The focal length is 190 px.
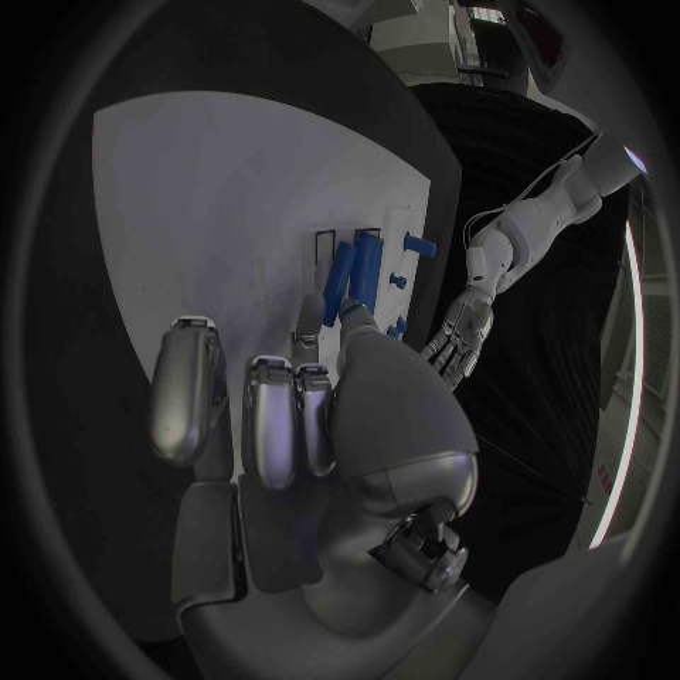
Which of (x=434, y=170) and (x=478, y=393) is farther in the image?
(x=478, y=393)

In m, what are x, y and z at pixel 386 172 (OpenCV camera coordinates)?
(0.055, -0.144, 0.172)

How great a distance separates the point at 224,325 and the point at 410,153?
271 mm

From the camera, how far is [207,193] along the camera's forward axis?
0.073m

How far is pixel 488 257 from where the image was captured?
1.037 ft

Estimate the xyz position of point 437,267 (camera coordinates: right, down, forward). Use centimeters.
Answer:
(27.8, -15.7, 46.5)

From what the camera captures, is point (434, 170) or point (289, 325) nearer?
point (289, 325)

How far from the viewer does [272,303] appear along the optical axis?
129 millimetres

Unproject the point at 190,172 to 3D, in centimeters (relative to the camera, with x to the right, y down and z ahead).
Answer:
(-7.0, -6.4, 6.3)

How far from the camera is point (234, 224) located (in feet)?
0.296

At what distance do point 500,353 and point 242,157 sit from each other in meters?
1.050

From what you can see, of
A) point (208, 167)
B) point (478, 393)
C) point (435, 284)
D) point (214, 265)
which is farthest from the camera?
point (478, 393)

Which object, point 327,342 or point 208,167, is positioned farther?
point 327,342

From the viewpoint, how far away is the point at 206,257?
85 millimetres

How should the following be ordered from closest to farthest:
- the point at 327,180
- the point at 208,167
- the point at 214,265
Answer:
the point at 208,167, the point at 214,265, the point at 327,180

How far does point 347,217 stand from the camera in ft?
0.504

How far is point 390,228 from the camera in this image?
20.2cm

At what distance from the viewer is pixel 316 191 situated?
0.123 meters

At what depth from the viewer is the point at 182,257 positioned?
74 millimetres

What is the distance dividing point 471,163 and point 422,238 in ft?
3.688

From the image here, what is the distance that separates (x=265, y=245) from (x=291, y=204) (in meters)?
0.028

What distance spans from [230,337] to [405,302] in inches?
11.85
